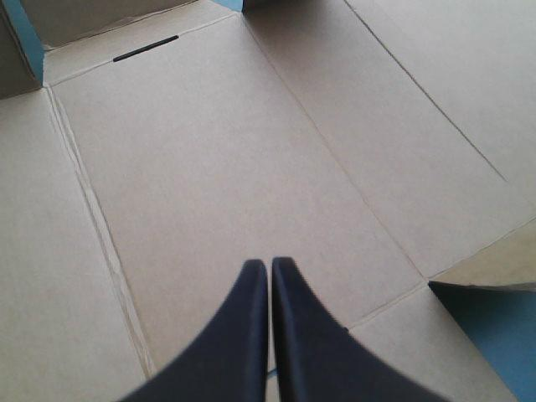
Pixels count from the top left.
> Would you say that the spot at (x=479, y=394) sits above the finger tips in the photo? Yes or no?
no
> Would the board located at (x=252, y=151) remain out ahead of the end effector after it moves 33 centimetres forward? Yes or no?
no
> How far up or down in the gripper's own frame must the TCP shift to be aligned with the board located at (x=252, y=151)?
down by 2.6 centimetres
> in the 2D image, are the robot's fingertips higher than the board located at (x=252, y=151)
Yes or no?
no
